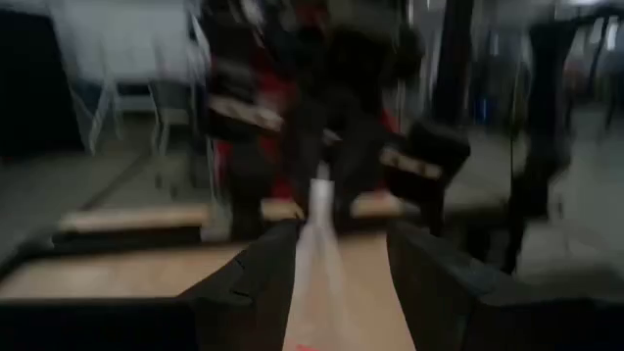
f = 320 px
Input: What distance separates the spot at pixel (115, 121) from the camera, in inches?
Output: about 178.4in
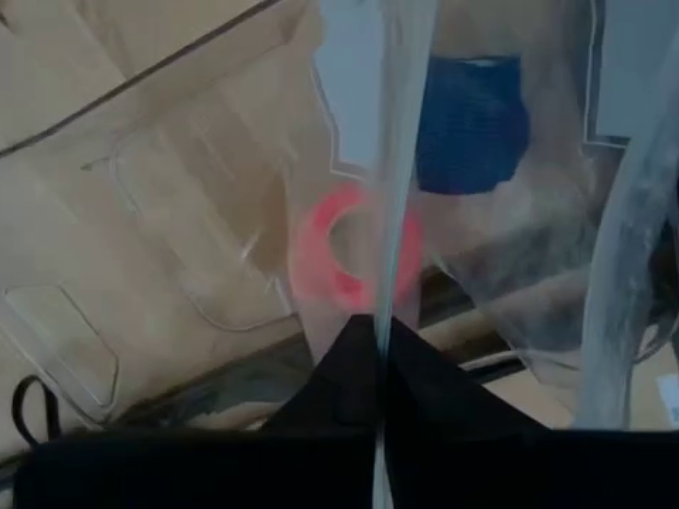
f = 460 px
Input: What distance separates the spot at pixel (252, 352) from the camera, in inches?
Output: about 12.7in
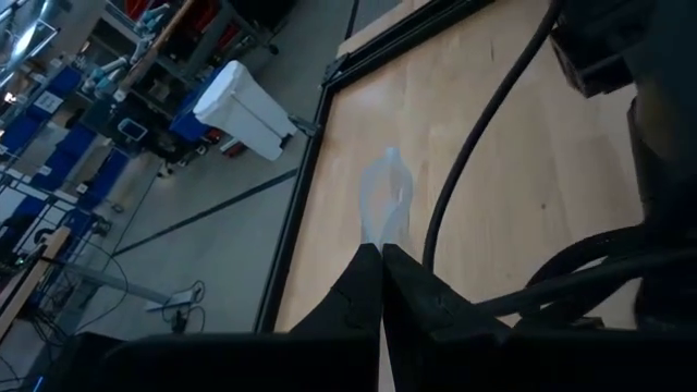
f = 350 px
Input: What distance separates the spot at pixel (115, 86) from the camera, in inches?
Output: about 128.0in
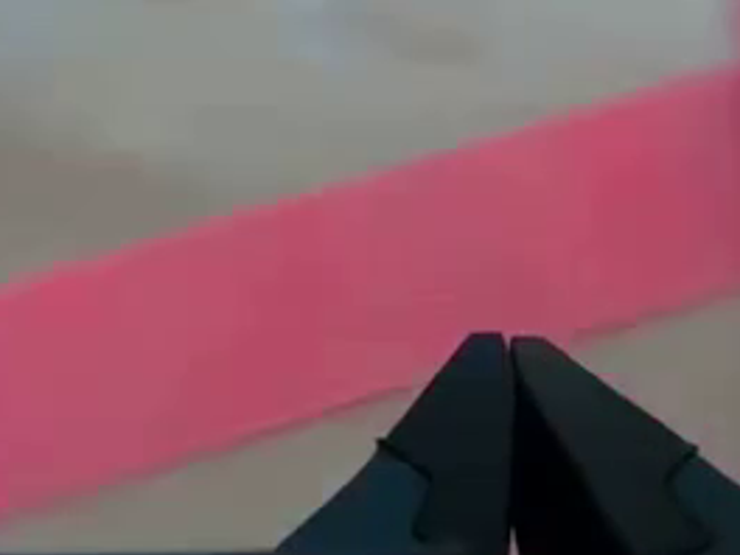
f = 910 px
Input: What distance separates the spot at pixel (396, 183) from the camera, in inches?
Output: about 7.8in
